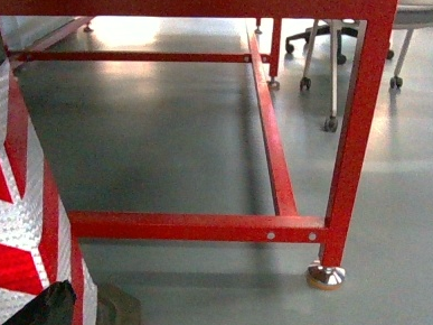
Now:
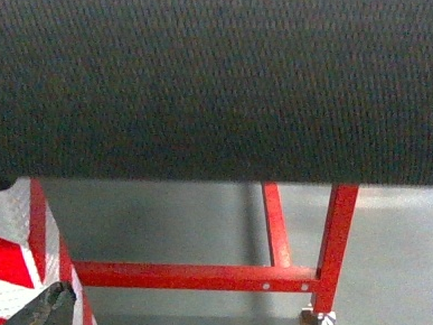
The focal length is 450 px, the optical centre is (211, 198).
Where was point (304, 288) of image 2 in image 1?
[312, 238]
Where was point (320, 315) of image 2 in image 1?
[328, 270]
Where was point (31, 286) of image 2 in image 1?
[10, 200]
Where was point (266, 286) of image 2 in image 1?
[271, 235]
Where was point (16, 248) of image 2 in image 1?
out of view
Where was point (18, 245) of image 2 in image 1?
out of view
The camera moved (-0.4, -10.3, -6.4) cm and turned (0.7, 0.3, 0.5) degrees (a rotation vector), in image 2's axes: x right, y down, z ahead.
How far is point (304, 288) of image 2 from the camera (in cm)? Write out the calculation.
Match in image 1: (312, 238)
Lens distortion: small
Without the rotation = (312, 238) rotated by (-0.7, -0.3, -0.5) degrees = (310, 243)
Parallax in y = 243 - 288 = -45 px
Pixels from centre = 243 - 198 = 45 px
Depth = (focal length * move down - pixels from centre * move ahead) / parallax = (450 * (-10.3) - 45 * (-6.4)) / (-45) = (-4635 - (-288)) / (-45) = -4347 / (-45) = 96.6 cm
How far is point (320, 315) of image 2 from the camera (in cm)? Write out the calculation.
Match in image 1: (328, 270)
Lens distortion: small
Without the rotation = (328, 270) rotated by (-0.7, -0.3, -0.5) degrees = (326, 275)
Parallax in y = 275 - 315 = -40 px
Pixels from centre = 275 - 198 = 77 px
Depth = (focal length * move down - pixels from centre * move ahead) / parallax = (450 * (-10.3) - 77 * (-6.4)) / (-40) = (-4635 - (-492.8)) / (-40) = -4142.2 / (-40) = 103.6 cm
